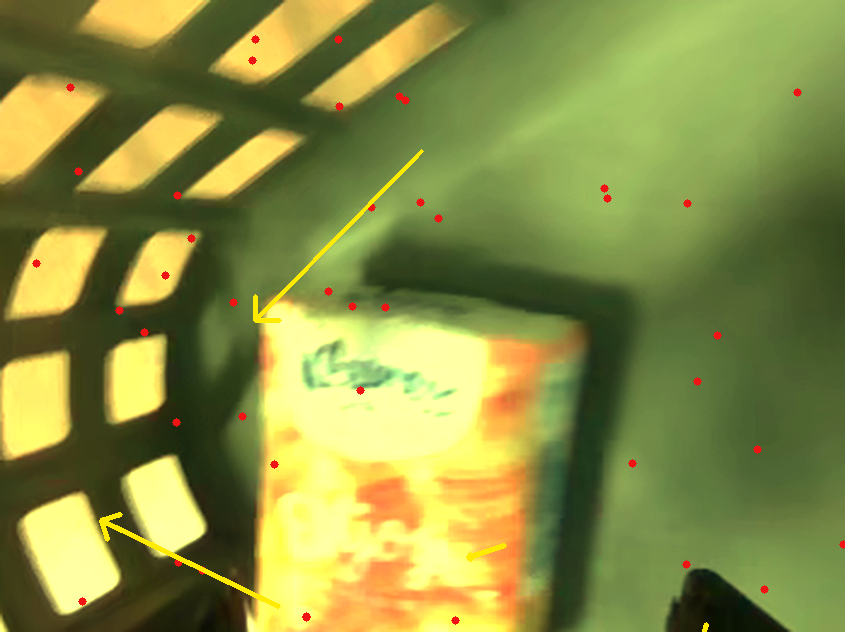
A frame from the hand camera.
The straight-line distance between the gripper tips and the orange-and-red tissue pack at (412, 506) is 3.9 cm.
